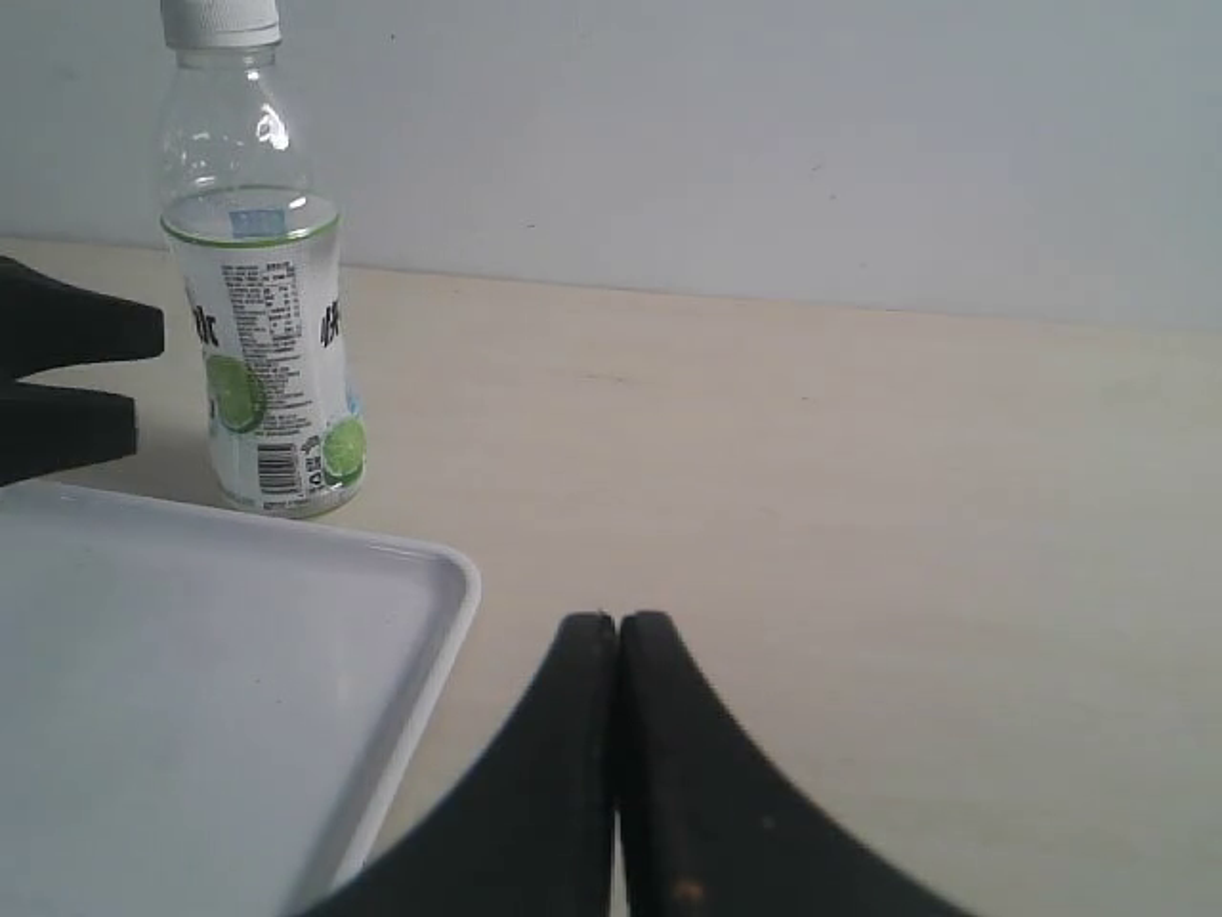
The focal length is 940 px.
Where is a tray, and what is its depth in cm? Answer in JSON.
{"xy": [189, 671], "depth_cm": 36.8}
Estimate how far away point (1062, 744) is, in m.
0.358
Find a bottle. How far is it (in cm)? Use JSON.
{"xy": [256, 344], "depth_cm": 40.2}
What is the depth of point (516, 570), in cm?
42.8
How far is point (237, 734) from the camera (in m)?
0.343
